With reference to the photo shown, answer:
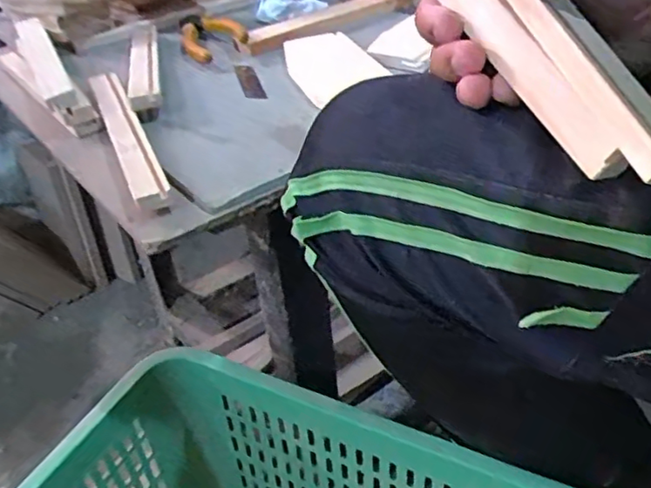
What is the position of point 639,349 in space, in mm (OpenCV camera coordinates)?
(145, 49, 287)

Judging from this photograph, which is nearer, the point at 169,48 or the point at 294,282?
the point at 294,282

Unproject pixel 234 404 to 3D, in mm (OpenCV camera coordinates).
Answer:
(-76, 136, 525)

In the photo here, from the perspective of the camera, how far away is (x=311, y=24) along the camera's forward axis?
644 millimetres

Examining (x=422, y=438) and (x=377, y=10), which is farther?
(x=377, y=10)

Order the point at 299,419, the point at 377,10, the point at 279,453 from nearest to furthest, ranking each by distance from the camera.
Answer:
the point at 299,419
the point at 279,453
the point at 377,10

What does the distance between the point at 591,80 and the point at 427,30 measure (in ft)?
0.314

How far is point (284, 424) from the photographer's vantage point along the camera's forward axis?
0.506m

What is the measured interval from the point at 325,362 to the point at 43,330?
634 millimetres

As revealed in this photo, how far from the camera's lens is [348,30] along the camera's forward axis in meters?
0.639

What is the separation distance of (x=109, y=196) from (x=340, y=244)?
216 mm

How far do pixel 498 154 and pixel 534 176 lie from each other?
0.021 meters

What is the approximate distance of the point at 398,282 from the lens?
0.341 metres

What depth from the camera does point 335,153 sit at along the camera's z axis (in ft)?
1.157

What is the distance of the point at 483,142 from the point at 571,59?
0.193 feet

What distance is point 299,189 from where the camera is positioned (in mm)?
367

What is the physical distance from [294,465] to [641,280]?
1.186 ft

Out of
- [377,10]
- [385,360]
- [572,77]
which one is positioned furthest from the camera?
[377,10]

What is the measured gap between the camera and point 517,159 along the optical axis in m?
0.302

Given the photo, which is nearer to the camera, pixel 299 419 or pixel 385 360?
pixel 385 360

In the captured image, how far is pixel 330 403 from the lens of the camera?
0.474m

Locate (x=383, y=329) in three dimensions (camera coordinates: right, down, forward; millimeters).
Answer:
(36, 54, 390)

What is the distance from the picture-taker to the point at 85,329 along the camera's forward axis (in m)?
1.064
